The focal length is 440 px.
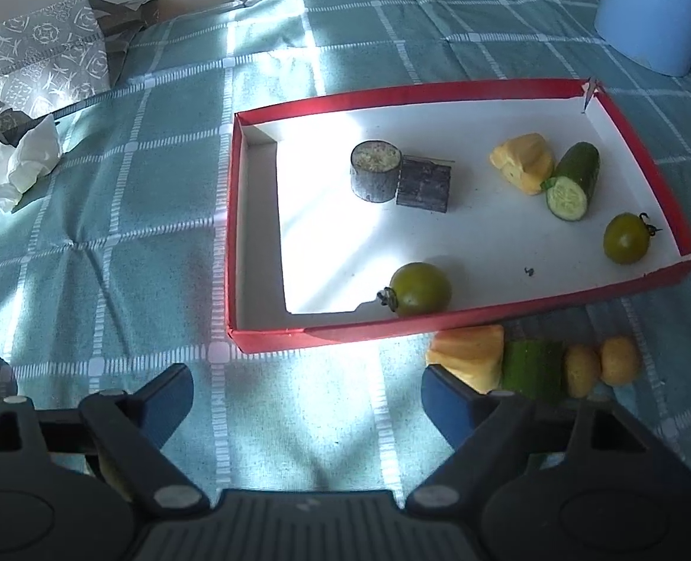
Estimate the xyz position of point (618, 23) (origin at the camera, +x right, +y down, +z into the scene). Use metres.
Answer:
(0.345, -0.307, 0.397)

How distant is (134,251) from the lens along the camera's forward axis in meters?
0.295

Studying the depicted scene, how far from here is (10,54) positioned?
330 mm

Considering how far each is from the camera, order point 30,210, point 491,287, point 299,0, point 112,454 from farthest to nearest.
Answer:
1. point 299,0
2. point 30,210
3. point 491,287
4. point 112,454

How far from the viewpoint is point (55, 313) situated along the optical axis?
0.889ft

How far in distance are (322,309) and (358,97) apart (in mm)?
170

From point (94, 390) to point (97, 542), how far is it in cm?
23.7

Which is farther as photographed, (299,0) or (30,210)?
(299,0)

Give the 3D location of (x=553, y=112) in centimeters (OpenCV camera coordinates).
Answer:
(18.7, -14.6, 34.0)

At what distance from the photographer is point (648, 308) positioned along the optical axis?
254 millimetres

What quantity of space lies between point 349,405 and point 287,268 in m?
0.097

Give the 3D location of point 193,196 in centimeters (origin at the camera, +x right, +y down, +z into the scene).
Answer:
(-11.6, -6.4, 31.9)

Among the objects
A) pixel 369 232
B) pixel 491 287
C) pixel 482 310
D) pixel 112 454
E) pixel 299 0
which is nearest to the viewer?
pixel 112 454

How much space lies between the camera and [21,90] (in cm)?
36.0

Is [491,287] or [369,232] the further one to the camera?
[369,232]

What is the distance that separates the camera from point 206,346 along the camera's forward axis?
254 millimetres

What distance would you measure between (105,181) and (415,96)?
270 mm

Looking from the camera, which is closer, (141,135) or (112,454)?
(112,454)

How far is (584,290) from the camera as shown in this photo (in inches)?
8.94

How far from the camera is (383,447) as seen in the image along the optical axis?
224mm

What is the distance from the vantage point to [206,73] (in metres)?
0.404

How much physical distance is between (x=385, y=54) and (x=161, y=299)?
0.320 m

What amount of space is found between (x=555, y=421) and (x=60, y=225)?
372 mm
